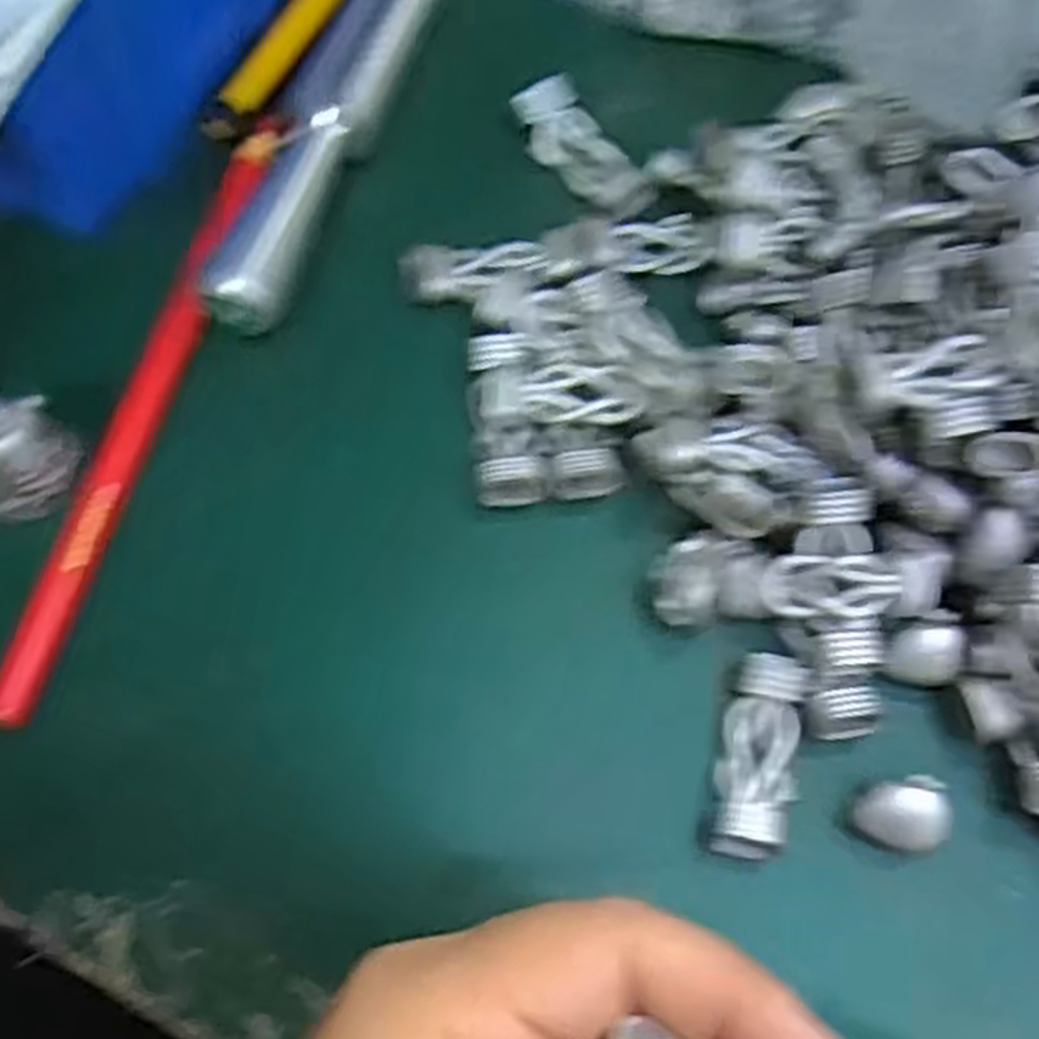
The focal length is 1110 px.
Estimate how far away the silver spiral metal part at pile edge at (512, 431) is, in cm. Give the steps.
Opposite edges: (498, 333), (512, 508)
True span ~ 4.3 cm
Apparent span = sqrt((512 - 498)**2 + (508 - 333)**2) = 176 px
Depth = focal length * true span / apparent span = 1110 * 4.3 / 176 = 27.1 cm
